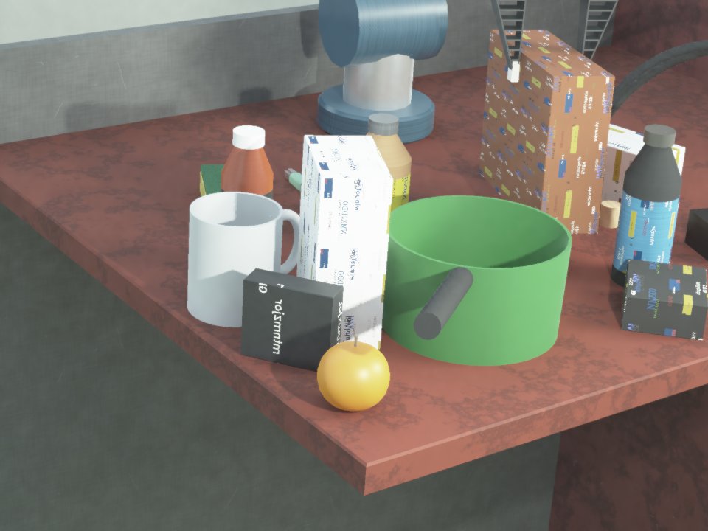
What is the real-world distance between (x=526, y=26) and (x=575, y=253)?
2.215 ft

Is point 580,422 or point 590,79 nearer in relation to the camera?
point 580,422

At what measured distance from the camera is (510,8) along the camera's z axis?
1.65 meters

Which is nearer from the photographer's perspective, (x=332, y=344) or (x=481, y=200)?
(x=332, y=344)

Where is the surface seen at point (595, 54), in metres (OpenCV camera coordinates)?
(0.344, -0.300, 2.382)

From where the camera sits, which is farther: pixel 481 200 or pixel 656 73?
pixel 656 73

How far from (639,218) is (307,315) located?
378 mm

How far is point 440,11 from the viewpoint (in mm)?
1961

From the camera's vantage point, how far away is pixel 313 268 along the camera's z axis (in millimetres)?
1471

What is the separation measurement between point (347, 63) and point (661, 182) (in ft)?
1.60

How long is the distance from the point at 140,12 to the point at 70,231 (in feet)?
9.77

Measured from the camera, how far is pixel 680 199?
1884 mm

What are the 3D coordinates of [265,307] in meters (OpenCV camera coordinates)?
(-0.077, 0.036, 1.445)

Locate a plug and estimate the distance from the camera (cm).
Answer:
[293,178], 184.0 cm

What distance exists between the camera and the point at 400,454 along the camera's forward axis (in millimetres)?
1335

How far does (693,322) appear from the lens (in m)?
1.55

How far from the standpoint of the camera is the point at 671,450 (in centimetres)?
249.0

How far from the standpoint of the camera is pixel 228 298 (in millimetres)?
1509
